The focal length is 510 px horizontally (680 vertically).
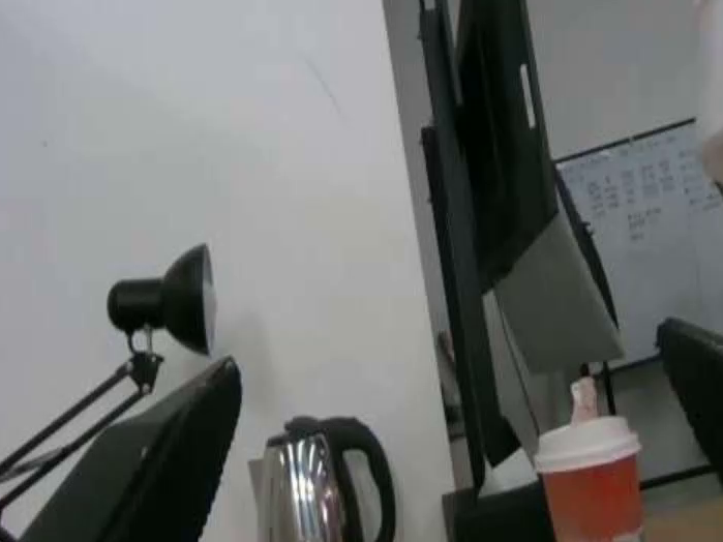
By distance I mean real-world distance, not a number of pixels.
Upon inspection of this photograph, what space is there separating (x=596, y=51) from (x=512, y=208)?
2817mm

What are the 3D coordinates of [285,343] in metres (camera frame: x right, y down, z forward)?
(-0.127, 0.097, 0.896)

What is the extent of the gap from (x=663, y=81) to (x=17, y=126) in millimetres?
3397

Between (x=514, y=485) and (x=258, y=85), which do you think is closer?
(x=514, y=485)

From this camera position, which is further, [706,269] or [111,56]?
[706,269]

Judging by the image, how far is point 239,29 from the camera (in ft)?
3.177

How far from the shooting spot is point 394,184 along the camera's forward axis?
0.901 metres

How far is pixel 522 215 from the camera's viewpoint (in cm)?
85.9

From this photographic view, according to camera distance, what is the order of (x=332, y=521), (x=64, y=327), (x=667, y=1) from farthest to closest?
1. (x=667, y=1)
2. (x=64, y=327)
3. (x=332, y=521)

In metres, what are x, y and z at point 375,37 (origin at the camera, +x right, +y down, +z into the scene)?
(0.030, -0.313, 0.934)

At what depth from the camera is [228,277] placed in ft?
3.024

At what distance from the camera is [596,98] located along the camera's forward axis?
3.181 metres

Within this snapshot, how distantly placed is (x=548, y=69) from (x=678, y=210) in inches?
41.05

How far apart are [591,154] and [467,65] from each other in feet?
7.107

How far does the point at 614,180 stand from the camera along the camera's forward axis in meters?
2.895

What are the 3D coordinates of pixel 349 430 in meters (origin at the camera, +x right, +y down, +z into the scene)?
(-0.016, 0.187, 0.785)

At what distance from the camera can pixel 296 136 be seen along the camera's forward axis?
93.4 centimetres

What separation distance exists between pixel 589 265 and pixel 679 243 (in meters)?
1.400

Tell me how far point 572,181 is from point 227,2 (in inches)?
96.48

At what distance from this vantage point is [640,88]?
10.294 feet

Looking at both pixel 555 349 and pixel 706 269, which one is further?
pixel 706 269

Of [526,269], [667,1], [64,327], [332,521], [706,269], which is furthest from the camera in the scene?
[667,1]

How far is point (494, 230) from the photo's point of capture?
3.274 ft
